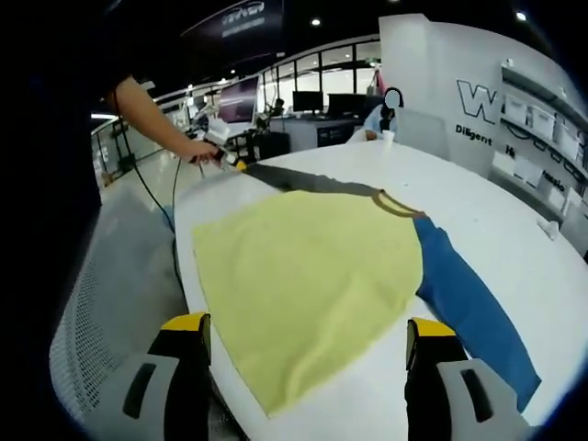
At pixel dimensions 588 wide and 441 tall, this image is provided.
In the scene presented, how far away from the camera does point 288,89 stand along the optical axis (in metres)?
4.41

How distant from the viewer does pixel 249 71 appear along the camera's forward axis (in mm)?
4566

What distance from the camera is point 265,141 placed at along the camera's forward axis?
2.62 metres

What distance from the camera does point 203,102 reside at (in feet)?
15.08

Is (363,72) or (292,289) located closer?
(292,289)

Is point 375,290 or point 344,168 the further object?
point 344,168

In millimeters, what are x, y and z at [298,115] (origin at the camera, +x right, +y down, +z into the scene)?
(-89, -1614, 2418)

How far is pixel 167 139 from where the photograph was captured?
38.6 centimetres

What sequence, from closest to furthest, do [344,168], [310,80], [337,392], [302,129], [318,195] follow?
[337,392] < [318,195] < [344,168] < [302,129] < [310,80]

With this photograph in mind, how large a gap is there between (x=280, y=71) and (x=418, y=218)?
6.08m

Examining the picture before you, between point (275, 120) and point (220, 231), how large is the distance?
9.142ft

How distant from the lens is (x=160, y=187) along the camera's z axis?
2603mm

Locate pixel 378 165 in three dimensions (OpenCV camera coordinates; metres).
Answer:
(0.264, -0.227, 0.637)

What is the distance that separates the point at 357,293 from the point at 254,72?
22.984ft

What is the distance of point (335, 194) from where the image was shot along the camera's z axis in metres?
0.45

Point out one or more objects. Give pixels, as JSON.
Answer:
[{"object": "blue sleeve", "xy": [473, 308]}]

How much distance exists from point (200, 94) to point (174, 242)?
6.71 metres

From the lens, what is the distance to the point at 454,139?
1.73 meters
